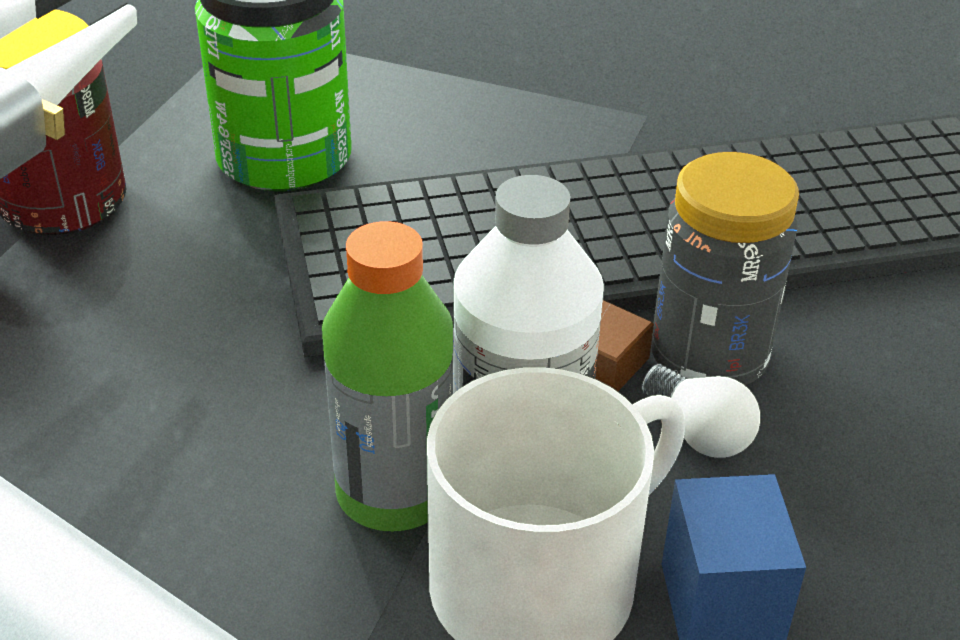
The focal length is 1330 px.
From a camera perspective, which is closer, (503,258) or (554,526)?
(554,526)

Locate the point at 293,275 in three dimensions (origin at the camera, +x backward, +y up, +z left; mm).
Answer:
(-708, 24, 99)

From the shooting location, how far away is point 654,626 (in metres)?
0.56

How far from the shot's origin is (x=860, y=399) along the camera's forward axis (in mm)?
662

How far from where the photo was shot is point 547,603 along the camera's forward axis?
1.677 ft

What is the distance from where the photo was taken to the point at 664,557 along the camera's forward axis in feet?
1.89

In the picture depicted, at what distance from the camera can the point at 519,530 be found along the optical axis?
19.07 inches

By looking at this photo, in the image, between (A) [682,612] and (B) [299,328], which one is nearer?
(A) [682,612]

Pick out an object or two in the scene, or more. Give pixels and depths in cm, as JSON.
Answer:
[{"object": "mug", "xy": [541, 476], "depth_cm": 58.9}, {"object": "bulb", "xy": [709, 410], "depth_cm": 60.7}]

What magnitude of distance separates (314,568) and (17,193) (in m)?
0.30

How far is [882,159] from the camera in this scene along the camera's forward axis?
794 mm

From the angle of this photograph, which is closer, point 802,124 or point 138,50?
point 802,124

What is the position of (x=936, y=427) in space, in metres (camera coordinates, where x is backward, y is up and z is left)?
(-0.648, -0.052, -0.222)

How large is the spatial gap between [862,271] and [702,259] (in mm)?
159

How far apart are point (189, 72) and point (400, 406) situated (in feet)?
1.43

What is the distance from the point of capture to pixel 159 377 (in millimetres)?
666

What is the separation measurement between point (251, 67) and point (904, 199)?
378 mm

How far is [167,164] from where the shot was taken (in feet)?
2.65
